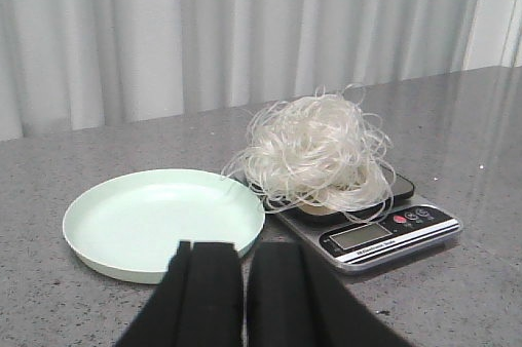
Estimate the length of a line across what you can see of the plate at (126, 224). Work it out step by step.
Real size: about 17.7 cm
Edges: (74, 250), (253, 193)
Size in pixels = sqrt((253 - 74)^2 + (250 - 193)^2) = 188 px
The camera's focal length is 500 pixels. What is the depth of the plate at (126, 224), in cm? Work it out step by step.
Distance = focal length * real size / size in pixels = 500 * 17.7 / 188 = 47.1 cm
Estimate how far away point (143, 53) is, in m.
0.74
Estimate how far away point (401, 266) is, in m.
0.44
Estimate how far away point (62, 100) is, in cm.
71.2
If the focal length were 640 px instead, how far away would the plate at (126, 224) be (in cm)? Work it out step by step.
Distance = focal length * real size / size in pixels = 640 * 17.7 / 188 = 60.3 cm
